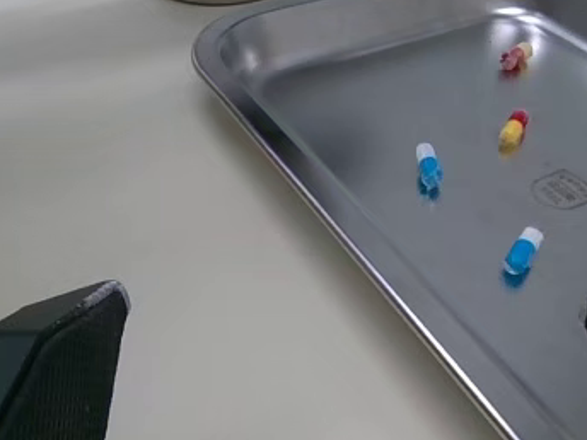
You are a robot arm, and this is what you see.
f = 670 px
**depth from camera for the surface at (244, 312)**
20.8 centimeters

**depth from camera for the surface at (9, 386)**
6.6 centimeters

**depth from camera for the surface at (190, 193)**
25.6 centimeters

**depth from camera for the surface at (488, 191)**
25.0 centimeters

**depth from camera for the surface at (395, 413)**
17.7 centimeters

